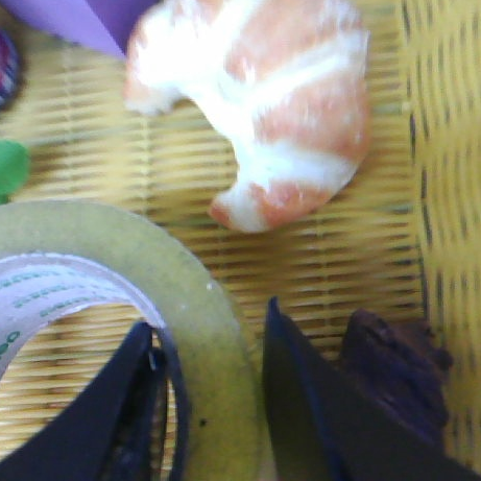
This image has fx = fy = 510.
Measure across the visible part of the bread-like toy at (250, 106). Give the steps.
Real span: about 9.4 cm
Opposite edges: (127, 106), (368, 106)
Span in the image = 368 - 127 = 241 px
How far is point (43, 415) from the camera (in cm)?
20.6
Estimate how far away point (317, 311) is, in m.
0.201
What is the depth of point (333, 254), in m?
0.205
